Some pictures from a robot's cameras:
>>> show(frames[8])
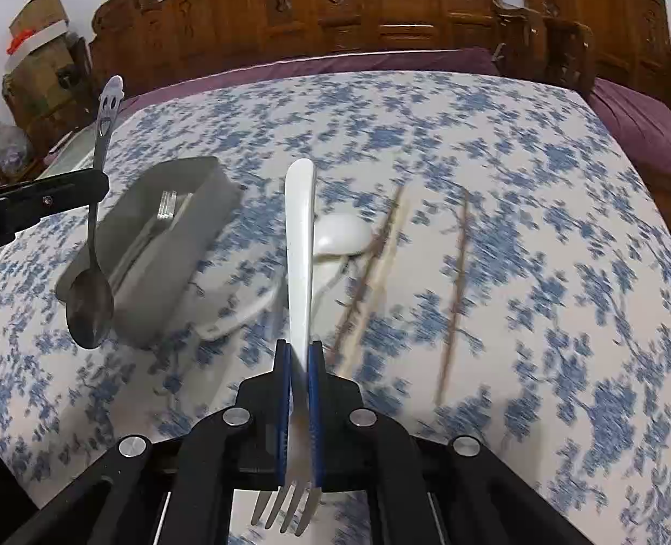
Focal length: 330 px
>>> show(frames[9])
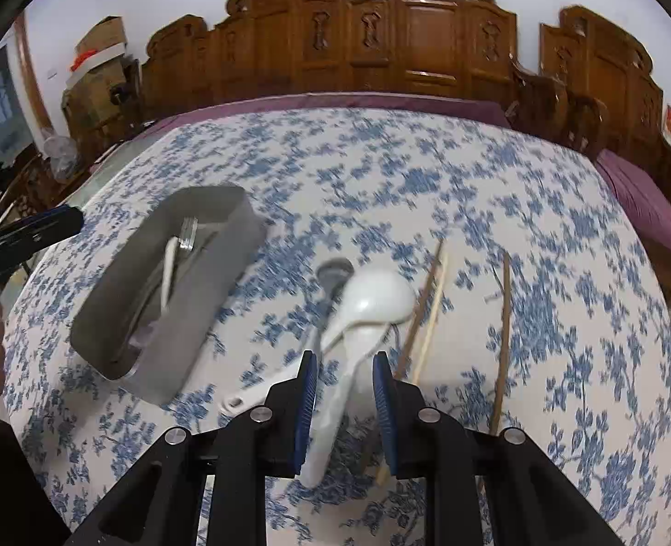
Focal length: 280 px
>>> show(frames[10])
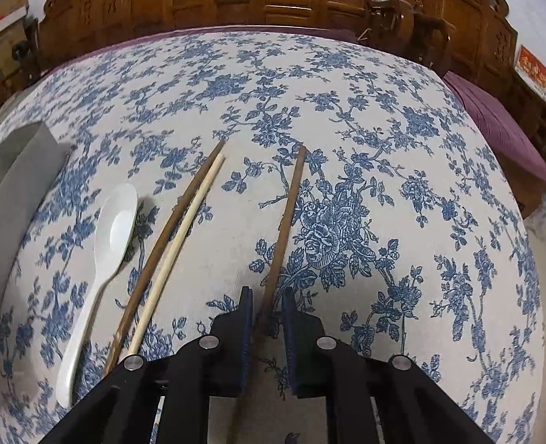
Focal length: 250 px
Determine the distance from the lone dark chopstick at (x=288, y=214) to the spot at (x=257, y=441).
13.5 cm
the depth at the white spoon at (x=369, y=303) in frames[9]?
20.2 cm
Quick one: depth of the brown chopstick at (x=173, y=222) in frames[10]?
14.9 cm
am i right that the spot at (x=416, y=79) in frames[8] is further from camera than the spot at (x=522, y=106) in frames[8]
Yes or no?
Yes
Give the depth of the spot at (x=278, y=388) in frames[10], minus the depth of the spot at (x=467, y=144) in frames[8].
-25.8 cm
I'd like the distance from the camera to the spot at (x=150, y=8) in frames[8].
105.5 cm
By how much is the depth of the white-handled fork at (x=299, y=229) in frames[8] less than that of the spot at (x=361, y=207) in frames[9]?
17.2 cm
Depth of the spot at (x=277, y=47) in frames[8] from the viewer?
110.3 cm
